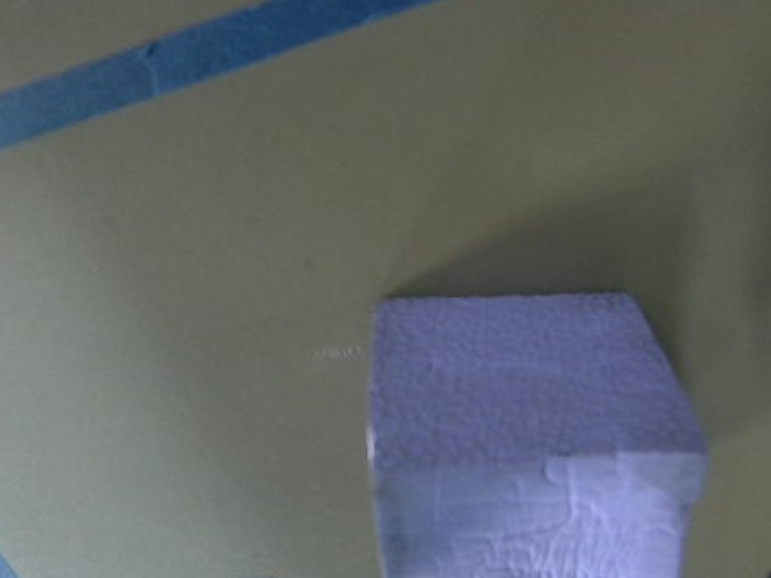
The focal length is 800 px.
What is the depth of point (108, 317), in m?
0.184
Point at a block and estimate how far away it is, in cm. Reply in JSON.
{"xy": [529, 495], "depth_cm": 13.8}
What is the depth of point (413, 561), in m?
0.142
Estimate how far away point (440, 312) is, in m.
0.180
